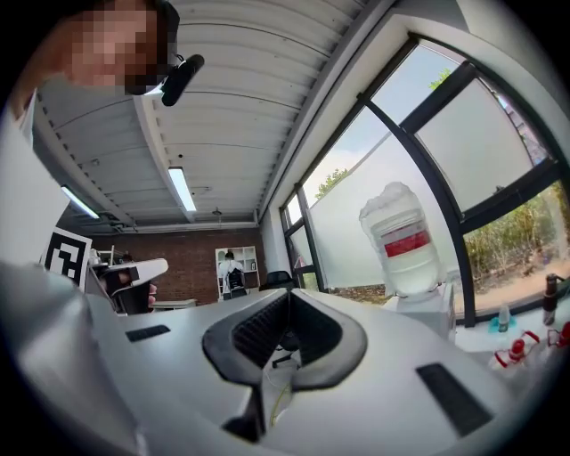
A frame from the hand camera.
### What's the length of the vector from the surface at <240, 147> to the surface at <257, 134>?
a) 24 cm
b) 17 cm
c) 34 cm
c) 34 cm

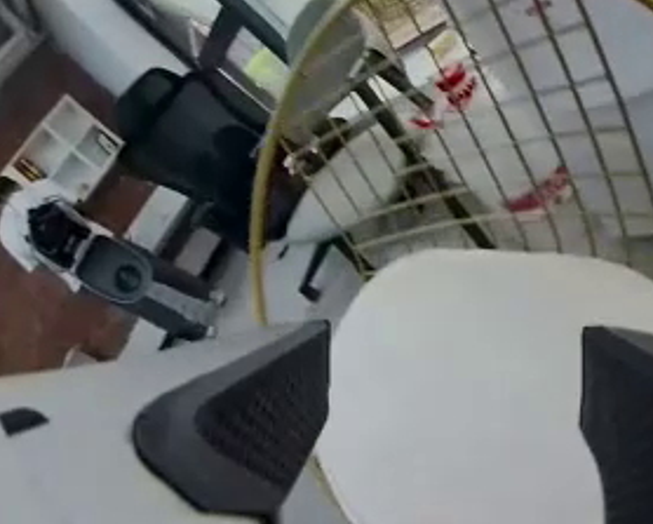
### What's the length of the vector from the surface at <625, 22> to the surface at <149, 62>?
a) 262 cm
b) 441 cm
a) 262 cm

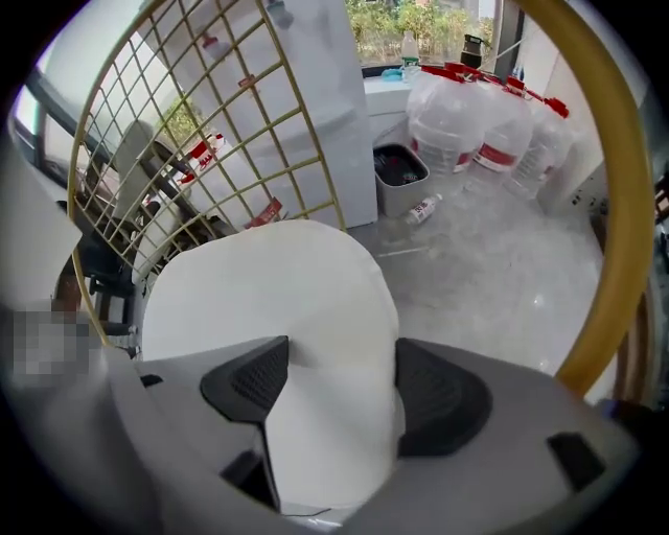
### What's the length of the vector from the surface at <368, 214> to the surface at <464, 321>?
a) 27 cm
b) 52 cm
b) 52 cm

